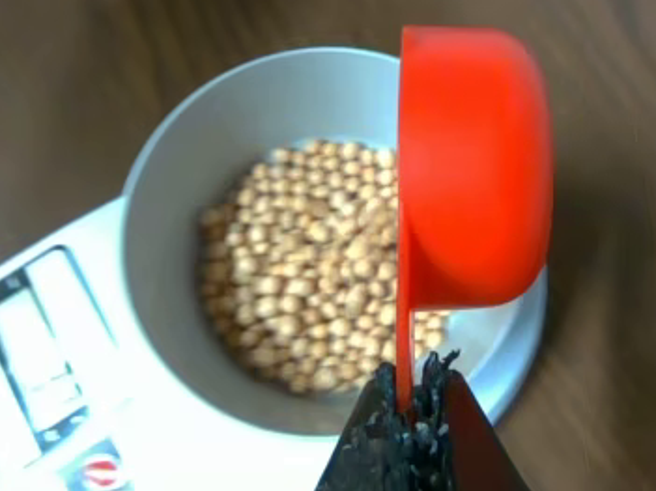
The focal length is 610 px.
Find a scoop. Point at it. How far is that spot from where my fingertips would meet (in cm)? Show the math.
Where the fingertips would meet: at (396, 430), depth ≈ 9.5 cm
Scoop: at (475, 152), depth ≈ 11.2 cm
Ahead = object depth − fingertip depth = 11.2 − 9.5 = 1.7 cm
Right of the fingertips ≈ 1.4 cm
Down from the fingertips ≈ -4.5 cm
Total distance = √(ahead² + right² + down²) = √(1.7² + 1.4² + (-4.5)²) = 5.0 cm
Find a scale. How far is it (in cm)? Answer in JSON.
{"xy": [118, 463], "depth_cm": 21.2}
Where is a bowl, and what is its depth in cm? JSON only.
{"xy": [314, 92], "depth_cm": 20.8}
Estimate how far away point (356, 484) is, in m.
0.07
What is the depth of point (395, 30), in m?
0.30
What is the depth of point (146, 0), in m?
0.30
